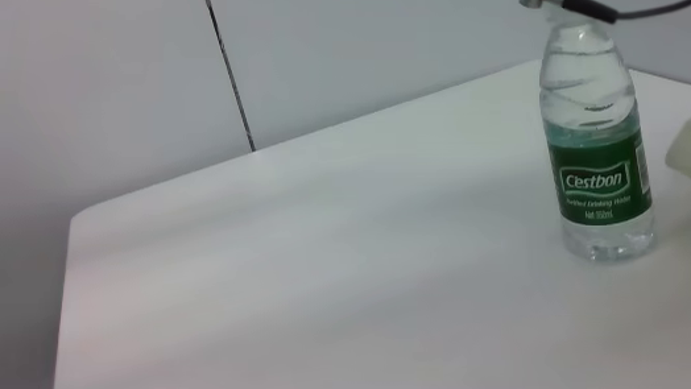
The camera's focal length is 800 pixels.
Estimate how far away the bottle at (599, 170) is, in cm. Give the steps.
Real size: about 16.1 cm
Endpoints: (573, 17), (615, 259)
Size in the image = sqrt((615 - 573)^2 + (259 - 17)^2) = 246 px
Depth = focal length * real size / size in the image = 800 * 16.1 / 246 = 52.4 cm
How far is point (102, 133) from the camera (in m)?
0.843
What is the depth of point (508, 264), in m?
0.543
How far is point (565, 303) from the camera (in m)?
0.483
